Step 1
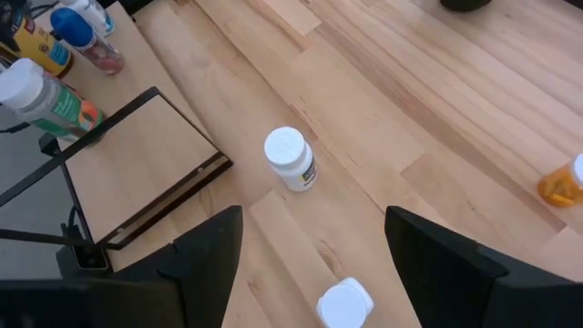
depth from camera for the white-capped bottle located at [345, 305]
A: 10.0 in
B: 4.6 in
A
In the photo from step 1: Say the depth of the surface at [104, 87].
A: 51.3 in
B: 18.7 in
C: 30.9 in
B
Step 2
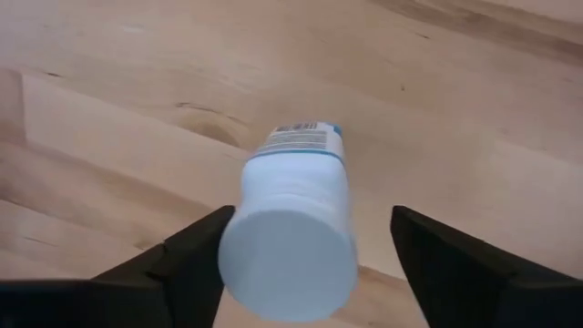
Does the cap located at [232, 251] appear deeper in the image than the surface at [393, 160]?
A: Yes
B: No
B
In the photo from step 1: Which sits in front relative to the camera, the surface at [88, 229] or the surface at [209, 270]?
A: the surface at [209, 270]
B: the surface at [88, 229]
A
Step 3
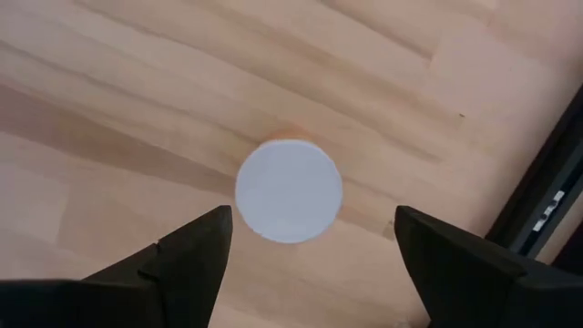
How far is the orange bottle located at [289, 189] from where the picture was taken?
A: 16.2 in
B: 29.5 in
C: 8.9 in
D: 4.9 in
D
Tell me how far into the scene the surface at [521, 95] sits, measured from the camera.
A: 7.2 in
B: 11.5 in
A
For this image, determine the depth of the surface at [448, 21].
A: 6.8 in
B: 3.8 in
A
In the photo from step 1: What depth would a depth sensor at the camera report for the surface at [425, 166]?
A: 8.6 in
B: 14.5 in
B
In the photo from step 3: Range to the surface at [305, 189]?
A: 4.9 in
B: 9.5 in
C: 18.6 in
A
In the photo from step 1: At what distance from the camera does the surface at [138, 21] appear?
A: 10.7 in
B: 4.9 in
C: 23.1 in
C
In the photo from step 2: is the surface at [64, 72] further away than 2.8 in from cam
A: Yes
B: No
A
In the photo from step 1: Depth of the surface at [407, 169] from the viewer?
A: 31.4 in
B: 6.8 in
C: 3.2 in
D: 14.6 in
D
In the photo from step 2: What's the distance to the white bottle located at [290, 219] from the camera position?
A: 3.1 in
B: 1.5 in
A
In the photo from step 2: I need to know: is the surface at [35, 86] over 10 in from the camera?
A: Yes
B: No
B
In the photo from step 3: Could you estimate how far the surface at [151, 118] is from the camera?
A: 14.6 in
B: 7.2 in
B
